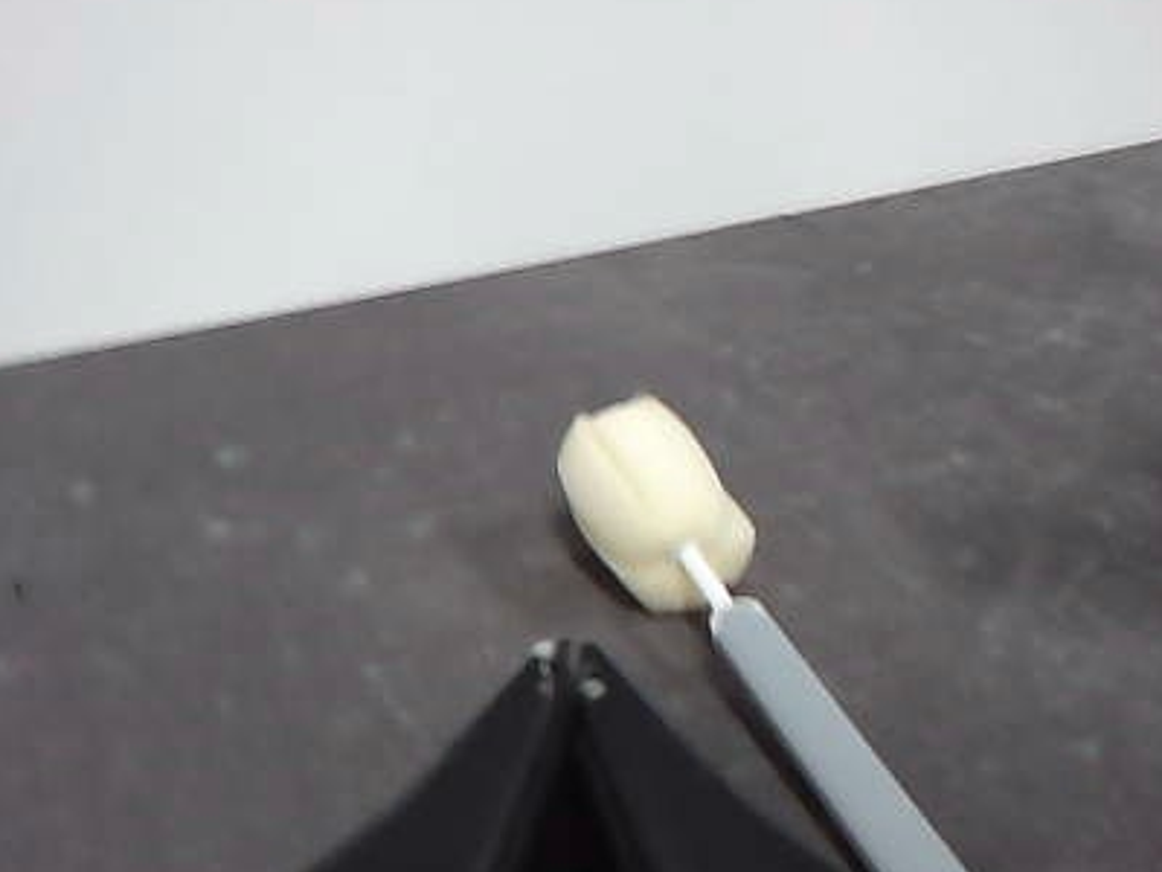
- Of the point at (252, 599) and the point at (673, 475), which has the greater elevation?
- the point at (673, 475)
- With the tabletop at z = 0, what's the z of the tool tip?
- 174 mm
